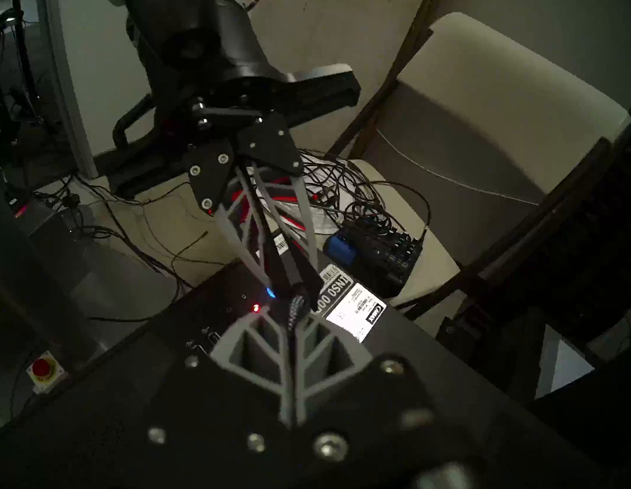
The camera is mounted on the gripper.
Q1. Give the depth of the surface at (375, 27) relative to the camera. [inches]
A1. 27.1 in

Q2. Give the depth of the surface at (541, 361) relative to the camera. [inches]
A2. 26.8 in

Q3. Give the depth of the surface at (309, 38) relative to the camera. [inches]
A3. 31.1 in

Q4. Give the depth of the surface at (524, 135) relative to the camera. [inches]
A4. 19.5 in

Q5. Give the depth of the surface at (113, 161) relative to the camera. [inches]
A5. 5.5 in

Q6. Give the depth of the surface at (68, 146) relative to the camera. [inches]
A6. 45.3 in

